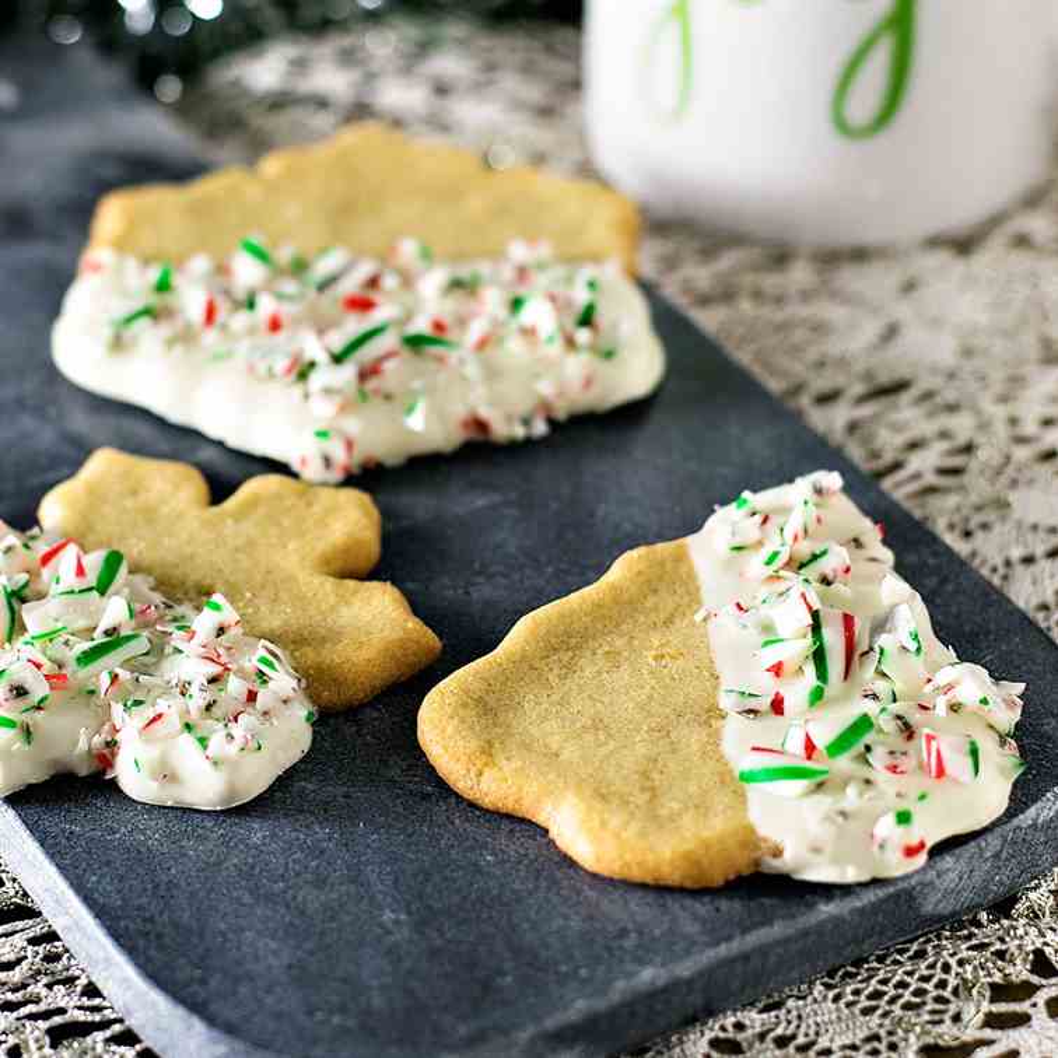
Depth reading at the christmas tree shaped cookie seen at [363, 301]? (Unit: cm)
It's roughly 42.7cm from the lens.
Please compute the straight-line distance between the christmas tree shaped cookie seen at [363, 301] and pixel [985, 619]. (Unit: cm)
Approximately 11.1cm.
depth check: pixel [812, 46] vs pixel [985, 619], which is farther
That would be pixel [812, 46].
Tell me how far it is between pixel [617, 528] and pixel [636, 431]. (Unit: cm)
Roughly 2.6cm.
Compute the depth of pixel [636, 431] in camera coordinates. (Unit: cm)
I'd say 41.9cm.
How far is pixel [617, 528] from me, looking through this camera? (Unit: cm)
Maybe 39.8cm.
